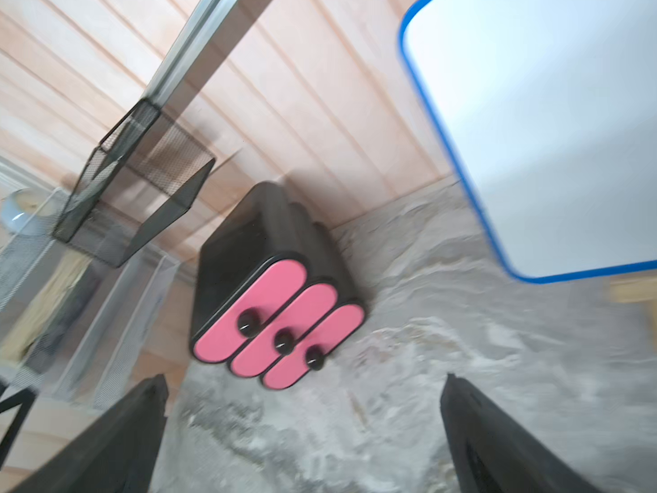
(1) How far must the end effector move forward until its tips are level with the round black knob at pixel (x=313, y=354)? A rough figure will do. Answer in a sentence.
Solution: Moving straight along its axis, the tool tip reaches the level of the round black knob at pixel (x=313, y=354) after 241 millimetres.
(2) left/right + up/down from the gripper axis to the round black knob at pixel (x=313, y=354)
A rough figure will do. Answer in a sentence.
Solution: To line the gripper up with the round black knob at pixel (x=313, y=354) in its own frame, it should move 7 millimetres right and 258 millimetres down.
